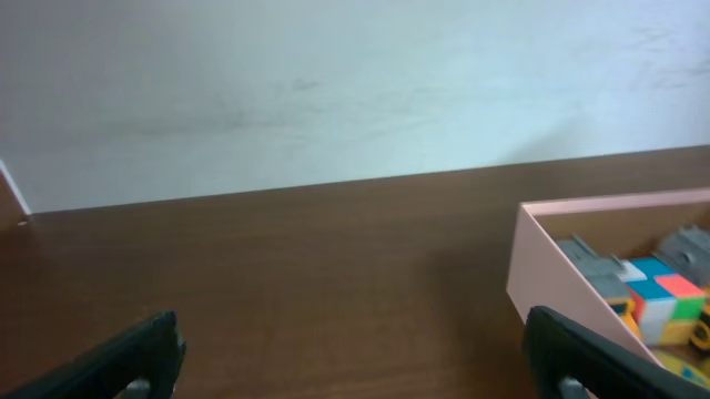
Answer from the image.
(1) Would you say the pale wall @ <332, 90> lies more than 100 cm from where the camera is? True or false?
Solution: False.
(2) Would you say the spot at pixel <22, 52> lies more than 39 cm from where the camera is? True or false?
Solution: True.
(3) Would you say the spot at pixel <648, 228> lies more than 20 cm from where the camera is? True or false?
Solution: True.
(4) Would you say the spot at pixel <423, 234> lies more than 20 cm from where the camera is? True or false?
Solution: True.
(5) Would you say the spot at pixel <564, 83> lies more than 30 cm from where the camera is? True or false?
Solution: True.
